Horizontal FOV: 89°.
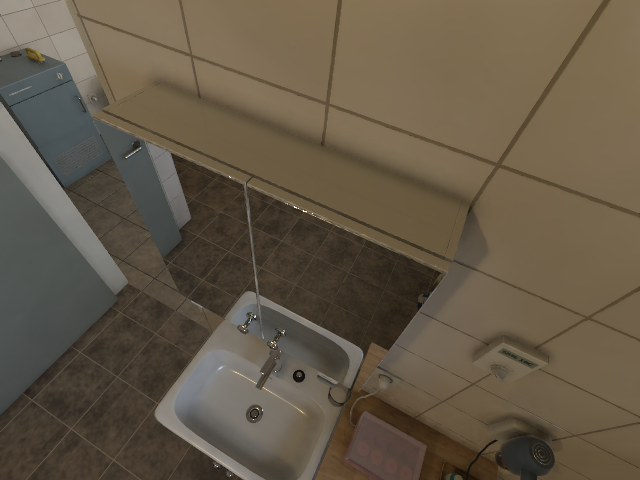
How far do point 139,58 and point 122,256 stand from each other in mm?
2291

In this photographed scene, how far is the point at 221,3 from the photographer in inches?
17.54

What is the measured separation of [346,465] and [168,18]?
1.299 meters

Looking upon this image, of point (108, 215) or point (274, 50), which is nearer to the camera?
point (274, 50)

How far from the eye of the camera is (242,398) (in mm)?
1329

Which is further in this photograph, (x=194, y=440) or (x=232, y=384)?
(x=232, y=384)

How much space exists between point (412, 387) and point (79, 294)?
6.453ft

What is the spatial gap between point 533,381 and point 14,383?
2.456 metres

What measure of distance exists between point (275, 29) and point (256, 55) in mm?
53

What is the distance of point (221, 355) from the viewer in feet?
4.409

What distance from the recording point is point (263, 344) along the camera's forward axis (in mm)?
1335

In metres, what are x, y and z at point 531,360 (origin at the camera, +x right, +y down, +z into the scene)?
(0.412, 0.235, 0.632)

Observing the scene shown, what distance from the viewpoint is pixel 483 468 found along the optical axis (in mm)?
1131

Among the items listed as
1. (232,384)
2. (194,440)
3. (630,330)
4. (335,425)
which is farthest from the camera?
(232,384)

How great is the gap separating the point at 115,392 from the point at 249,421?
114.5 cm

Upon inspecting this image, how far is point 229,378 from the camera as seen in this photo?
1368 mm

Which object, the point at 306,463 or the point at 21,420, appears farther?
the point at 21,420

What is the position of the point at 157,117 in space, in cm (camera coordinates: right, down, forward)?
(-27.0, -20.3, 53.8)

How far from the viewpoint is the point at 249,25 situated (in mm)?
449

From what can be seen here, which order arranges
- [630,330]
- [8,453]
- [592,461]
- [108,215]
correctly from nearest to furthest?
[630,330] → [592,461] → [8,453] → [108,215]

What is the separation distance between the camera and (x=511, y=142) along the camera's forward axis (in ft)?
1.308

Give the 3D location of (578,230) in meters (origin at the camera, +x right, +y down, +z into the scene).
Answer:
(0.347, -0.013, 0.435)

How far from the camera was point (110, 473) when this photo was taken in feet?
5.534
